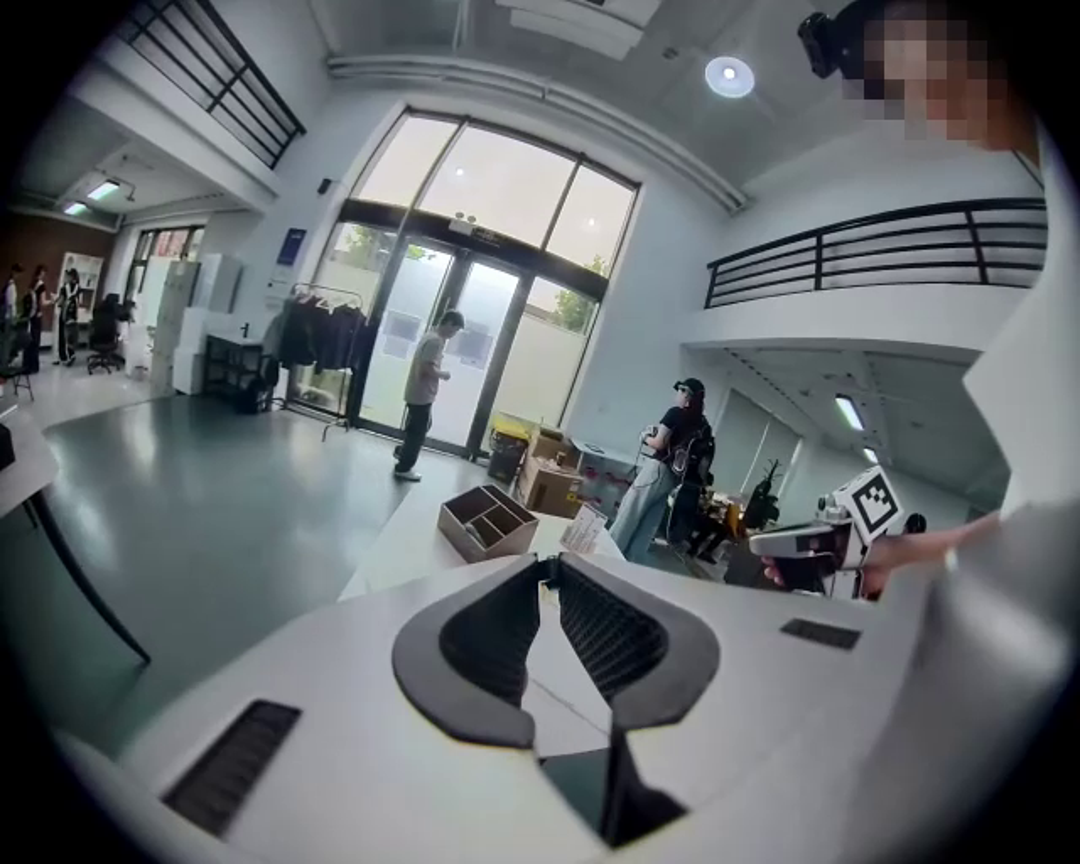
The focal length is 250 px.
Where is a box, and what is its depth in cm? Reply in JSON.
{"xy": [488, 520], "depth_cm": 62.3}
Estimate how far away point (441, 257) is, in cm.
258.2
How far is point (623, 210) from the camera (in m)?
2.809
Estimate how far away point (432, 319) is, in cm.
270.2
